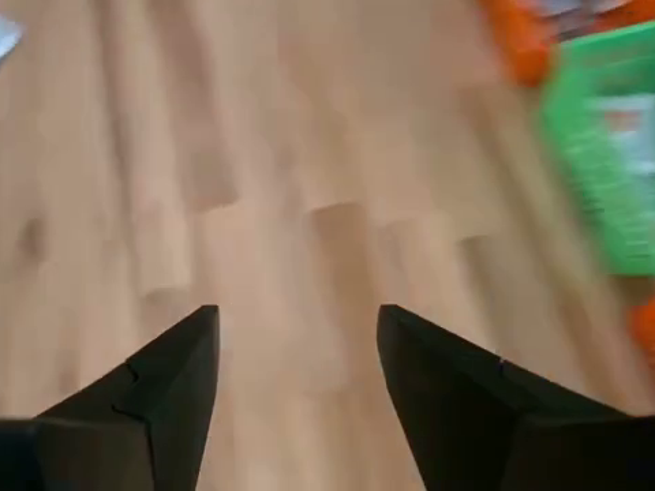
Q1. For lining up with the orange basket at [526, 40], which lateral direction is correct for the gripper? Return JSON.
A1. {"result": "right"}

Q2. which way should the gripper go, right or left, to line up with the green basket at [632, 60]? Return JSON.
A2. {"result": "right"}

Q3. If the camera-carrying gripper advances 40 centimeters, do the fingertips stop short of the point even with the green basket at [632, 60]? Return JSON.
A3. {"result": false}

